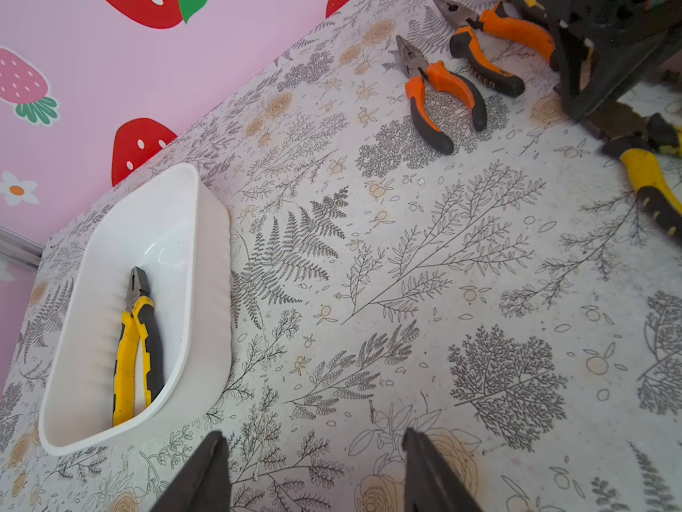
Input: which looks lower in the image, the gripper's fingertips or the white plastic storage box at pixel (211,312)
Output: the gripper's fingertips
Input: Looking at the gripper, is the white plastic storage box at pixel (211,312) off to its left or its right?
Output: left
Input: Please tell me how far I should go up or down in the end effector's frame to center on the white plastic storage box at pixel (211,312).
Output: down by 0.081 m
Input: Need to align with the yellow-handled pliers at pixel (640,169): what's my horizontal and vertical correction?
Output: right by 0.179 m, then up by 0.036 m
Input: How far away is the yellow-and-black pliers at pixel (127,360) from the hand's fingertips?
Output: about 0.311 m
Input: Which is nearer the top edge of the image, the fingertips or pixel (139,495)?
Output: the fingertips
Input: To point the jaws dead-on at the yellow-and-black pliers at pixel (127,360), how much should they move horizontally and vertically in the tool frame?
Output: left by 0.190 m, then down by 0.154 m
